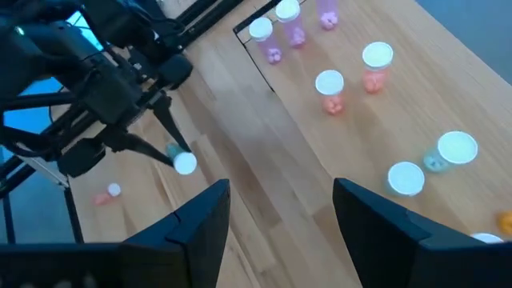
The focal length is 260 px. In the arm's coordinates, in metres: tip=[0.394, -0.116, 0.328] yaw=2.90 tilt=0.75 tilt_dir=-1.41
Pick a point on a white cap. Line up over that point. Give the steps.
White cap: at (406, 176)
Spot straight below the gripper: (331, 214)
Gap right in the image ≈ 0.066 m
Gap up in the image ≈ 0.025 m
Image right, in the arm's axes = (cos(yaw), sin(yaw)) = (cos(2.90), sin(2.90)) = (-0.971, 0.239)
Image up, in the arm's axes = (-sin(yaw), cos(yaw)) = (-0.239, -0.971)
Move = gap right × image right + gap up × image up = 0.066 × (-0.971, 0.239) + 0.025 × (-0.239, -0.971) = (-0.070, -0.009) m
Target = tip + move = (0.394, -0.116) + (-0.070, -0.009) = (0.324, -0.125) m
Length of the move = √((-0.070)² + (-0.009)²) = 0.071 m
Lined up to begin with (within 0.02 m)? 0.071 ≥ 0.02, so no
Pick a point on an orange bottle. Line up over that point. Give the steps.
Orange bottle: at (378, 52)
Spot straight below the gripper: (331, 214)
Gap right in the image ≈ 0.060 m
Gap up in the image ≈ 0.139 m
Image right, in the arm's axes = (cos(yaw), sin(yaw)) = (cos(2.90), sin(2.90)) = (-0.971, 0.239)
Image up, in the arm's axes = (-sin(yaw), cos(yaw)) = (-0.239, -0.971)
Move = gap right × image right + gap up × image up = 0.060 × (-0.971, 0.239) + 0.139 × (-0.239, -0.971) = (-0.091, -0.121) m
Target = tip + move = (0.394, -0.116) + (-0.091, -0.121) = (0.303, -0.237) m
Length of the move = √((-0.091)² + (-0.121)²) = 0.151 m
Lined up to begin with (within 0.02 m)? 0.151 ≥ 0.02, so no
